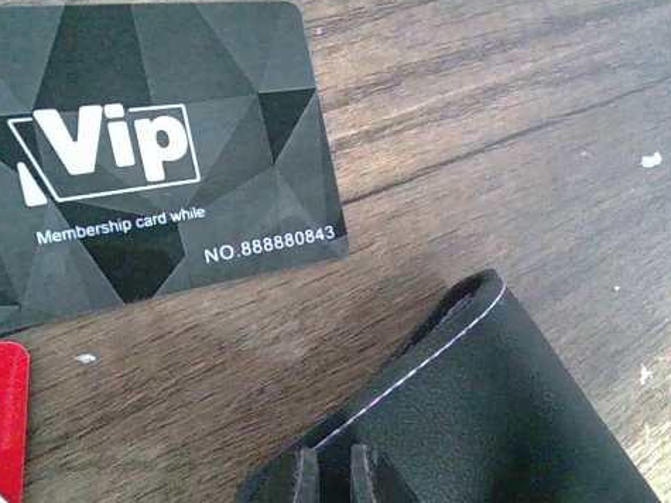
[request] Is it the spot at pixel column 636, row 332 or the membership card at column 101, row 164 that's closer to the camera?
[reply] the membership card at column 101, row 164
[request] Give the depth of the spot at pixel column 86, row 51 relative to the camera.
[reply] 10.0 cm
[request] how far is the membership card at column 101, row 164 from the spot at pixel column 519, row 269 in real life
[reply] 9.6 cm
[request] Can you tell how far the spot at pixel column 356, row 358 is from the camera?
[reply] 11.6 cm
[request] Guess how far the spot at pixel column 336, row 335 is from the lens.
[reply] 11.4 cm
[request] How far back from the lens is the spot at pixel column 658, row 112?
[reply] 15.9 cm
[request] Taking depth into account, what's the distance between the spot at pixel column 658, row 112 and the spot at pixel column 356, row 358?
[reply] 11.6 cm
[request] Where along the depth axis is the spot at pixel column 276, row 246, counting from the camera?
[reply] 11.0 cm
